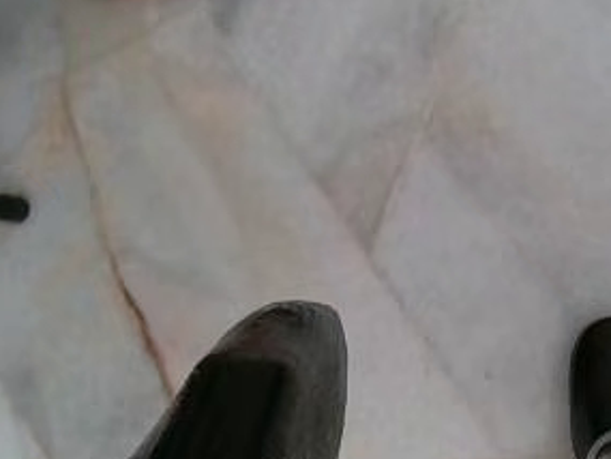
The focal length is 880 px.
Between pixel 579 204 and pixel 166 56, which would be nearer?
pixel 579 204

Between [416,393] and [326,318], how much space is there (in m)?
0.569

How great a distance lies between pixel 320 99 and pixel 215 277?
168mm

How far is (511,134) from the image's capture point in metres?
0.661

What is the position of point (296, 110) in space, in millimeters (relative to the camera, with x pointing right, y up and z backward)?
(-5, 98, -728)

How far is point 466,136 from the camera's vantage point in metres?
0.673

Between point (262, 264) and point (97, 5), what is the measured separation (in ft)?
0.984

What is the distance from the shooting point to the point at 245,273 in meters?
0.718

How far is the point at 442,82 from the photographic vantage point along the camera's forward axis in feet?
2.267

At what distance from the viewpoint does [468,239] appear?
0.652m

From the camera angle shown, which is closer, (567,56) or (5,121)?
(567,56)

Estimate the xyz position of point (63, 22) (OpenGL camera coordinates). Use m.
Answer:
(-0.217, 0.188, -0.844)

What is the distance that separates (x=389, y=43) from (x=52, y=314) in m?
0.368

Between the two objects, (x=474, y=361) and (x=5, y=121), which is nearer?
(x=474, y=361)

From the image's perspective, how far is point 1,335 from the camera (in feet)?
2.629

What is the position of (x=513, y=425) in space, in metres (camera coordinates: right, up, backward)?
(0.152, -0.143, -0.619)

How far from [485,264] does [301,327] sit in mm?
574

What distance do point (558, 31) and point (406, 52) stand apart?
0.402 ft

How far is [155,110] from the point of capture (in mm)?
780

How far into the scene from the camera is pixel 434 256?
2.161ft

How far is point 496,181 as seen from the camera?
655mm
